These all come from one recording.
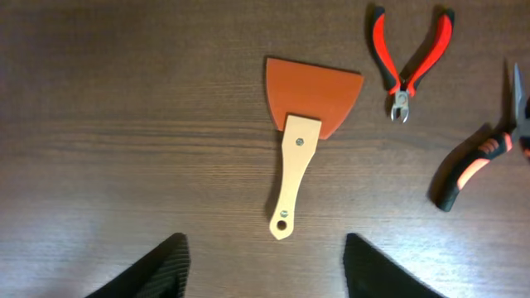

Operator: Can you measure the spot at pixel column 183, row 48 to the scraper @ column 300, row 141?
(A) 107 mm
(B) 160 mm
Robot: B
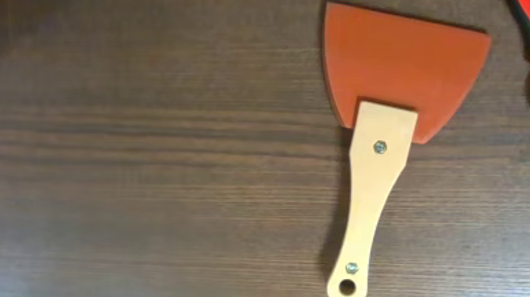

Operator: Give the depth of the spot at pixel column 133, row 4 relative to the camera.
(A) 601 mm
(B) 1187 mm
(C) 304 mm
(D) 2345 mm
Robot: C
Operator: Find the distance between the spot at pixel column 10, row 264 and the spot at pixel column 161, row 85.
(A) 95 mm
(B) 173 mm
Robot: B
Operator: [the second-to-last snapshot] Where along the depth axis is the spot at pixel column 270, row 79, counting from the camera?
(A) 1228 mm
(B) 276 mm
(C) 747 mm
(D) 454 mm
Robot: B
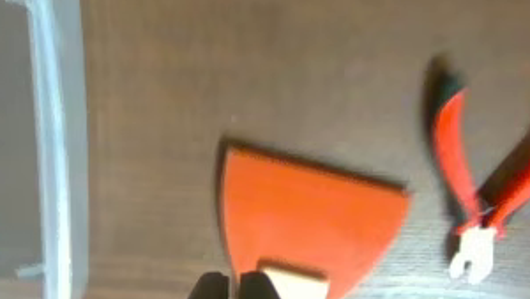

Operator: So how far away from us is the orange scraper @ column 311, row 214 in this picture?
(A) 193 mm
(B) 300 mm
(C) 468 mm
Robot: B
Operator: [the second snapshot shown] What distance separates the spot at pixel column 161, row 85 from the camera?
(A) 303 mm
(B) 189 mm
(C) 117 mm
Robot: A
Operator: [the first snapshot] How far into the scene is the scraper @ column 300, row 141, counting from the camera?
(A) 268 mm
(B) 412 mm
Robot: A
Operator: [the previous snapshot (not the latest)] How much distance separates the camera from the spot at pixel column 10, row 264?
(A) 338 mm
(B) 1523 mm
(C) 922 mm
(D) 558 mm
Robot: A
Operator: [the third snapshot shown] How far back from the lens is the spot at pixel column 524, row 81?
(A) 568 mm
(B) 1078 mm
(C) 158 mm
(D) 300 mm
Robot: D
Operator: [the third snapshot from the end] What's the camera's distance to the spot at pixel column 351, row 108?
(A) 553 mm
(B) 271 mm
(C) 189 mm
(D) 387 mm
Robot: B
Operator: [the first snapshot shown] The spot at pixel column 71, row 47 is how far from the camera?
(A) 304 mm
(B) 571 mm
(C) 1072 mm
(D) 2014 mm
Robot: A
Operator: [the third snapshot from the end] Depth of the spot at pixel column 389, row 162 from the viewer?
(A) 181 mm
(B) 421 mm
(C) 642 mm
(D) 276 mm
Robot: D
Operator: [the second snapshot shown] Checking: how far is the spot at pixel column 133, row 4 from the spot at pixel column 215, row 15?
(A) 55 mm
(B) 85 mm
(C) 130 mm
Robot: A
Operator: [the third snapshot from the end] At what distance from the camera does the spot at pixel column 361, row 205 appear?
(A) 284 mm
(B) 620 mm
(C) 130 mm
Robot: A
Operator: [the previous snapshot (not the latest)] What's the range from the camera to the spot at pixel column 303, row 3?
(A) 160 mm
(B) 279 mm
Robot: B
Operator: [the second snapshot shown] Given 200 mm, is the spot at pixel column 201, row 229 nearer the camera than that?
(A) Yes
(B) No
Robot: B
